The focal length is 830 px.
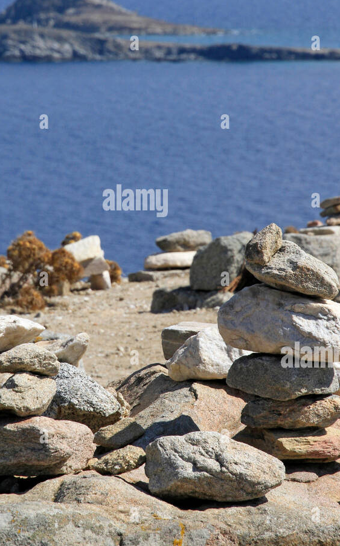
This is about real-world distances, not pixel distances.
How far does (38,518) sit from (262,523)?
1.87m

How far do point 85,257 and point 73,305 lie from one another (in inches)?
117

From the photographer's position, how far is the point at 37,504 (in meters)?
6.55

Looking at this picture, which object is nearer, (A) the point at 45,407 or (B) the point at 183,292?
(A) the point at 45,407

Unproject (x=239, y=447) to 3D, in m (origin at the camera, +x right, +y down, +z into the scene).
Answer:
(0.61, 1.55, 7.46)

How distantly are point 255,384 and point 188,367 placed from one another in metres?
1.40

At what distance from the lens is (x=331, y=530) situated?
7073mm

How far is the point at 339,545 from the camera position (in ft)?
23.1

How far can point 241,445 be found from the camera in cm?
754

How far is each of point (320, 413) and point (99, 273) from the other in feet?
51.4

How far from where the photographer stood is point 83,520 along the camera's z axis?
21.0 ft

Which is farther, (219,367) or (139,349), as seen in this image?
(139,349)

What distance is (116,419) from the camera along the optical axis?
30.1 feet

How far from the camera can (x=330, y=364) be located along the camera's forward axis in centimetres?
858

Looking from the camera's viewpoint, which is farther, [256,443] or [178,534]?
[256,443]

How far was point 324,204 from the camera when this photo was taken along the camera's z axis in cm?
2489

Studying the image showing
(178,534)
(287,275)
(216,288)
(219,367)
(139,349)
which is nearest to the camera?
(178,534)

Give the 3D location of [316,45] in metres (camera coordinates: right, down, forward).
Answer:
(6.10, -9.45, 34.15)

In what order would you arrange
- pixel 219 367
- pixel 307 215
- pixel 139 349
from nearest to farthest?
1. pixel 219 367
2. pixel 139 349
3. pixel 307 215

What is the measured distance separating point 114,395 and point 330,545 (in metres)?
3.49

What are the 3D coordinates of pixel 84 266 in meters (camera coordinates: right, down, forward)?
(-2.46, -0.19, 23.85)

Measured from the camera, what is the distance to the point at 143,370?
11205 millimetres

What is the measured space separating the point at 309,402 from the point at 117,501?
2515mm
